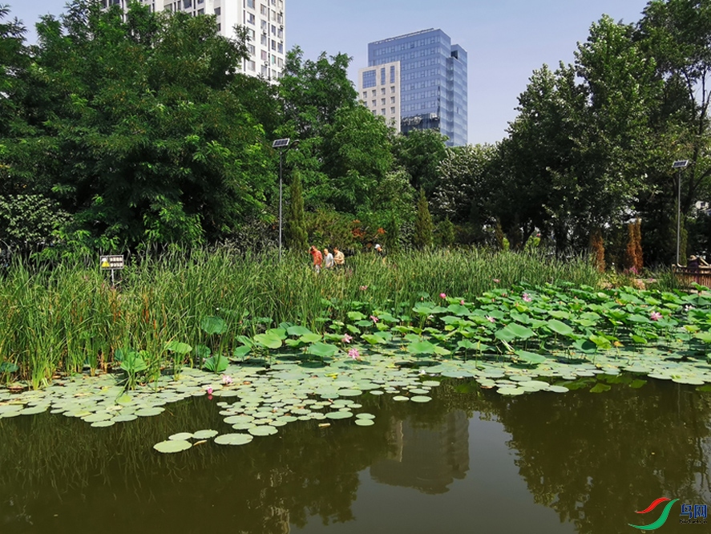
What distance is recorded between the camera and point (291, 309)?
20.4ft

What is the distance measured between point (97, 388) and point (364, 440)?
237 centimetres

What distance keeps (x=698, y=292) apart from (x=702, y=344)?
3274 mm

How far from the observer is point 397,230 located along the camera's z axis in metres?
22.3

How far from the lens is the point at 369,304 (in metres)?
6.66

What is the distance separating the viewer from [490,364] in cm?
508

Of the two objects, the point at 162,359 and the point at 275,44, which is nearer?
the point at 162,359

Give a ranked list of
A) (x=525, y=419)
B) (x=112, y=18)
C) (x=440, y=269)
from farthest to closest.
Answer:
(x=112, y=18), (x=440, y=269), (x=525, y=419)

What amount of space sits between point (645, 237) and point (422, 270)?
21.5m

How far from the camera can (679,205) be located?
18281 millimetres

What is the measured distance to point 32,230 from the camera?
1295cm

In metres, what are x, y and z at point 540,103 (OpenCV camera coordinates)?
(8.40, -7.40, 24.22)

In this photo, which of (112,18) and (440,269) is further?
(112,18)

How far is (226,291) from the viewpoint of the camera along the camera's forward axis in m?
5.84

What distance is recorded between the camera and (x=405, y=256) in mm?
9031

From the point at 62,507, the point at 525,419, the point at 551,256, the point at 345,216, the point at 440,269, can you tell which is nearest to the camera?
the point at 62,507

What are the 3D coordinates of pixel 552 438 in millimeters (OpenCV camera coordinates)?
(1181, 1030, 3199)

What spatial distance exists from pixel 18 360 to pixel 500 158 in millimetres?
26198

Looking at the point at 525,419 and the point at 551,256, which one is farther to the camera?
the point at 551,256

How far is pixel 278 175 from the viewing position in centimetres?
2123

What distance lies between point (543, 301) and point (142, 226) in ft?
34.0

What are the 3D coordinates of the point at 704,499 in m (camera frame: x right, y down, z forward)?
(1.57, 1.05, 2.41)

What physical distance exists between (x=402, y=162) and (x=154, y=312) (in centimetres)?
3398
